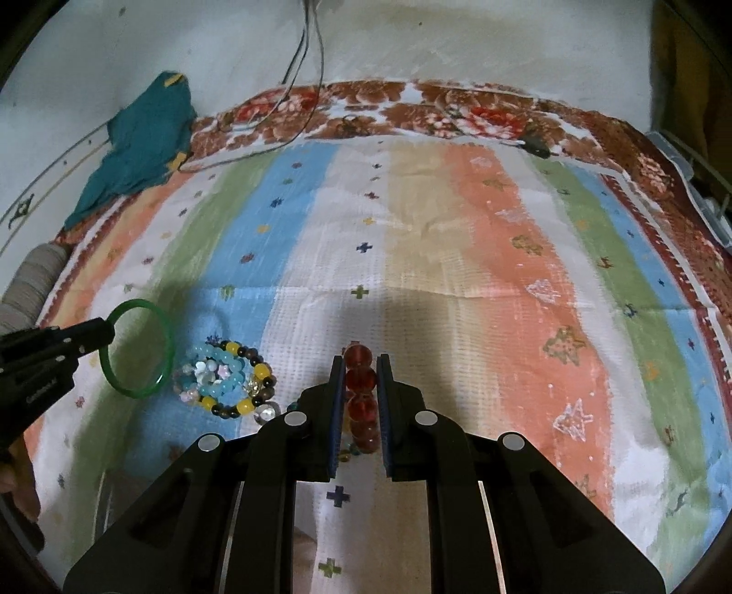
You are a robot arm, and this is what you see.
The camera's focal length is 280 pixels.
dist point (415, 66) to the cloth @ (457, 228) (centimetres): 66.4
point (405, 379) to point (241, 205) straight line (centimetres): 35.6
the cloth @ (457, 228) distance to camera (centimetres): 31.5
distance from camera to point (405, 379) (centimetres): 20.8
